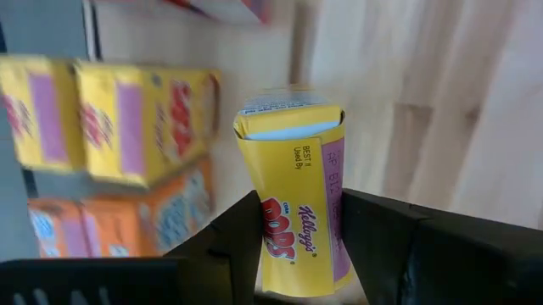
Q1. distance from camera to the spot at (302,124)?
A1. Depth: 0.086 metres.

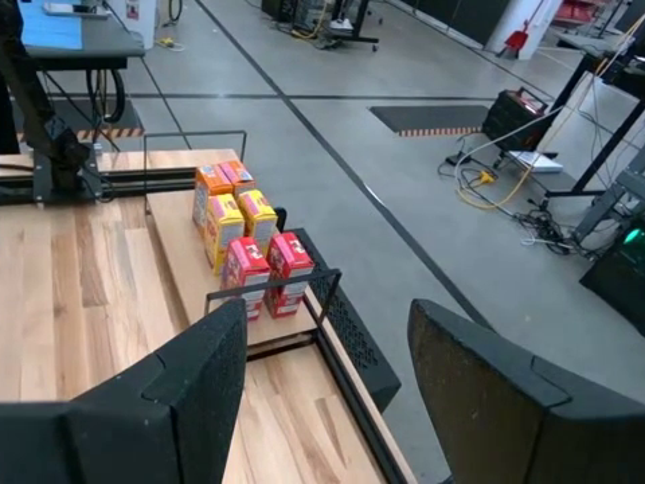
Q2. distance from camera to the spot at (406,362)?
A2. Depth: 1.855 metres.

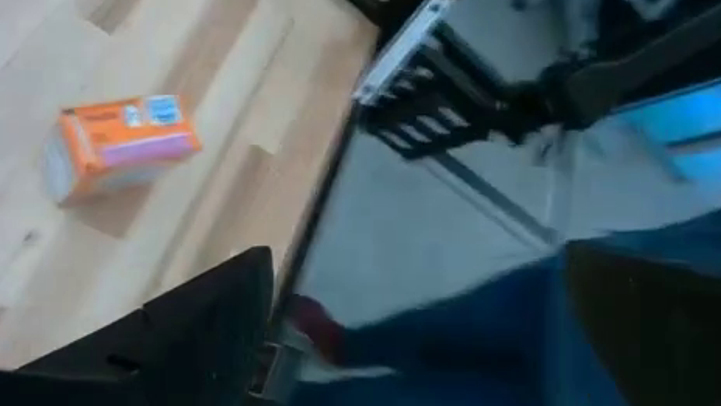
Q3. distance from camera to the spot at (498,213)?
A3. Depth: 2.093 metres.

